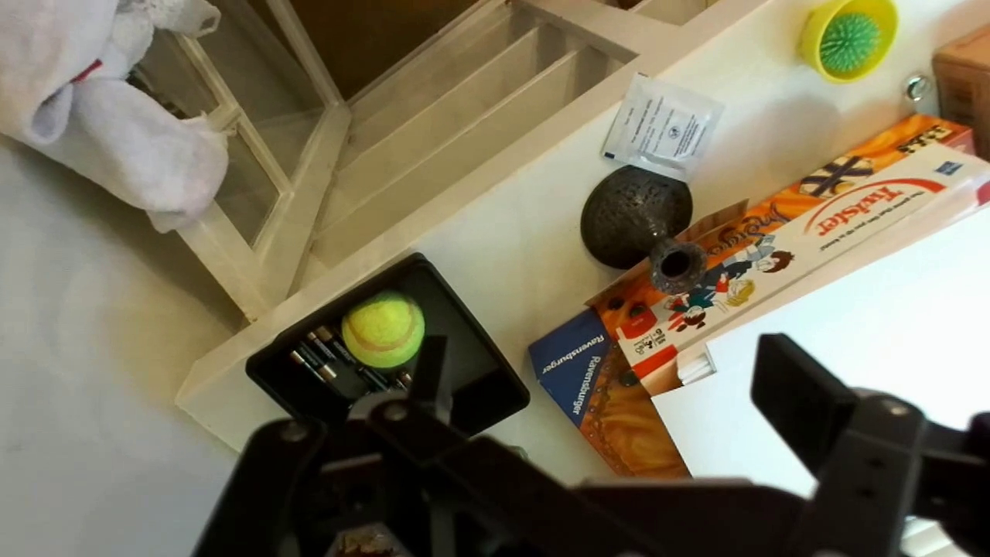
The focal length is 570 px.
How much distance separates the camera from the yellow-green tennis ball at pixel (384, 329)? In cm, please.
44 centimetres
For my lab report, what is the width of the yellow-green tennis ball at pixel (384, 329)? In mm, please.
63 millimetres
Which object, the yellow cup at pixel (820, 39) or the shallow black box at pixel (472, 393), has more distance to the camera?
The shallow black box
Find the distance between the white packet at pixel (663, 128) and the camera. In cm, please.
43 centimetres
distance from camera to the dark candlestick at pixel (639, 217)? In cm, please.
45 centimetres
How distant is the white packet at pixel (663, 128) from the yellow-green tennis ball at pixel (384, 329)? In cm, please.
26 centimetres
